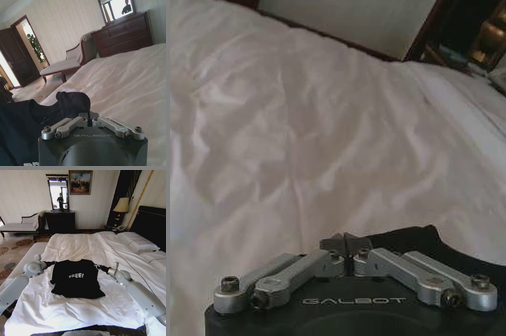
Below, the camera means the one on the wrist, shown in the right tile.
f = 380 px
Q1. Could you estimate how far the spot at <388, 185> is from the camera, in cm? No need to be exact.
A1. 80 cm

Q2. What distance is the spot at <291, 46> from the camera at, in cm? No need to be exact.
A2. 122 cm

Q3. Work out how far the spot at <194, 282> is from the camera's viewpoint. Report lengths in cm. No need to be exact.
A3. 46 cm

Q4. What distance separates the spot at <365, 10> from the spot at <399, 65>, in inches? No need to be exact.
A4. 78 in

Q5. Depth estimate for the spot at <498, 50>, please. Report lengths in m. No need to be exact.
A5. 2.34 m

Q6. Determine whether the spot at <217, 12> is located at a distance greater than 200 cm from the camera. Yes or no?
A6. no

